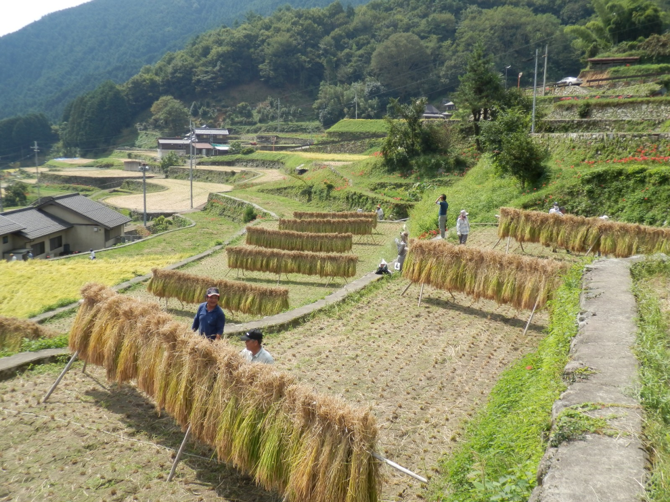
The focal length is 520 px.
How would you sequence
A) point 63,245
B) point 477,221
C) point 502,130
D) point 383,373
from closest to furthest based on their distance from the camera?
point 383,373
point 477,221
point 502,130
point 63,245

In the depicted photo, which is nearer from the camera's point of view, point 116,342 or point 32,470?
point 32,470

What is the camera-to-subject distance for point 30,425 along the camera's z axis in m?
6.94

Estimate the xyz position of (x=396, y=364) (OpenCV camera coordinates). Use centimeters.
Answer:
(105, 194, 895)

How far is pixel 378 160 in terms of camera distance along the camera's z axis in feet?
129

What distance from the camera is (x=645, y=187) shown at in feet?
63.1

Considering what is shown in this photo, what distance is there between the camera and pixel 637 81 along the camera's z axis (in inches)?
1521

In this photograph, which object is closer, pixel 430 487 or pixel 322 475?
pixel 322 475

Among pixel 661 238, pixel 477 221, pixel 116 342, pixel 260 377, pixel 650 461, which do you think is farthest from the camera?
pixel 477 221

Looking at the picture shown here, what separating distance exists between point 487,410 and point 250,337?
10.8 feet

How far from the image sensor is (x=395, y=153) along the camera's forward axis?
3744 cm

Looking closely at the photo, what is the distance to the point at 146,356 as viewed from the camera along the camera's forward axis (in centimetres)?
666

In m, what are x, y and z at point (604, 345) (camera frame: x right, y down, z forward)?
(3.29, 1.15, 6.36)

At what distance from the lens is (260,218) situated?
31.8 meters

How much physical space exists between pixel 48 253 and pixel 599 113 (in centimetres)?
3400

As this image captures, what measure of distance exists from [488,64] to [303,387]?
1353 inches

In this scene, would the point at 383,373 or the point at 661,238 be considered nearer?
the point at 383,373

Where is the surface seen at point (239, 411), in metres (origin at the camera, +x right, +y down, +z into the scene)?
(-0.99, 1.66, 5.38)

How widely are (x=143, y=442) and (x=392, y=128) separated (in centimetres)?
3416

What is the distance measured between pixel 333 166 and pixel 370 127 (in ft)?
46.7

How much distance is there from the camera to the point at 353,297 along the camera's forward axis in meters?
13.1

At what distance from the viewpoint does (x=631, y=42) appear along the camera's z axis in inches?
1828

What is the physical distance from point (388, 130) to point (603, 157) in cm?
1855
